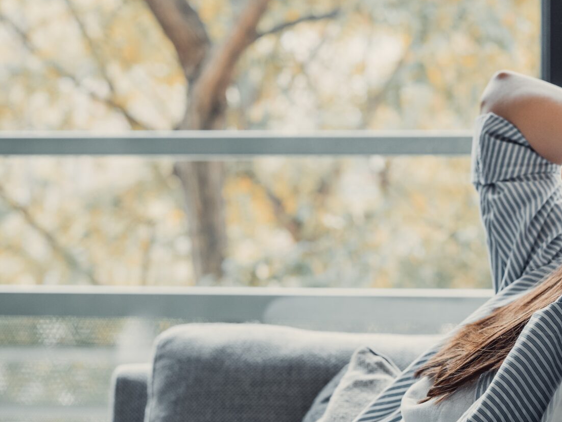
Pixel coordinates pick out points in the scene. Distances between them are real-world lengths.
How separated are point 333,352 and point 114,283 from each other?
3.22 feet

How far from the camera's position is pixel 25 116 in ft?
7.92

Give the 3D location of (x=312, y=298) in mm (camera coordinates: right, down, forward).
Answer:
(70, 192, 2111)

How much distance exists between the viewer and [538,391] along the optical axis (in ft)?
3.23

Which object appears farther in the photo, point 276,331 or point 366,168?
point 366,168

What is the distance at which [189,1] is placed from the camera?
7.89 ft

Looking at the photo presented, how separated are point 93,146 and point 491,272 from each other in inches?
39.2

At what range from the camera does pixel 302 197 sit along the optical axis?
2.29m

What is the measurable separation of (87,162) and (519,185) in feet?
3.97

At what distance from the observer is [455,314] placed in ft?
6.64

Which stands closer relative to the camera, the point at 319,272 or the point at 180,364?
the point at 180,364

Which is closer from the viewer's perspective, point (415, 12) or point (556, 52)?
point (556, 52)

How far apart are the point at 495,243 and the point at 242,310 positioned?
798 mm

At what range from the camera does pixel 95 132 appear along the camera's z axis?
2.33 m

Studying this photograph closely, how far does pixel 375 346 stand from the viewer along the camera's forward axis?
60.5 inches

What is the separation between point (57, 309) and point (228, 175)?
1.63 feet

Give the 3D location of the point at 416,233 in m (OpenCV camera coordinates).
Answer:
(0.31, 0.05, 2.17)

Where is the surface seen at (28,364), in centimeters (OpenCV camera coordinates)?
(-57, 35, 229)

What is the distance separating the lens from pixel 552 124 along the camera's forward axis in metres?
1.51

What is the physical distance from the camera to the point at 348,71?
7.52ft

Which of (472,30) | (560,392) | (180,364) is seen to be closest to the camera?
(560,392)

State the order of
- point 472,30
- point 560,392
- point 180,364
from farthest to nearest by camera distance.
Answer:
point 472,30 → point 180,364 → point 560,392

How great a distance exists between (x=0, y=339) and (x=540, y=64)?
136cm
